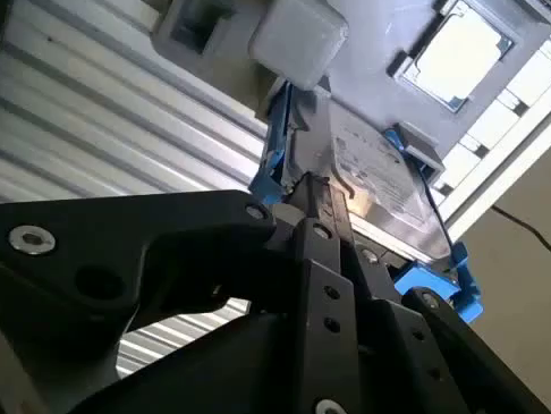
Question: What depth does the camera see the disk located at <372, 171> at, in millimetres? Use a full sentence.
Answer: The range from the camera to the disk located at <372, 171> is 249 mm.

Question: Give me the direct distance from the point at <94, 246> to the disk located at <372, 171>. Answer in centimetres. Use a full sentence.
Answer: The distance from the point at <94, 246> to the disk located at <372, 171> is 19.2 cm.

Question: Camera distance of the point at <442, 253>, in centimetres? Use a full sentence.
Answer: The point at <442, 253> has a depth from the camera of 21.9 cm.

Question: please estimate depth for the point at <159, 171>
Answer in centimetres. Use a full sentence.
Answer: The camera is separated from the point at <159, 171> by 37.5 cm.

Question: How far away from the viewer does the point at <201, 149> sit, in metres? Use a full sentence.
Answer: The range from the camera to the point at <201, 149> is 0.362 m.

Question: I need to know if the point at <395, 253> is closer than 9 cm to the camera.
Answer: no

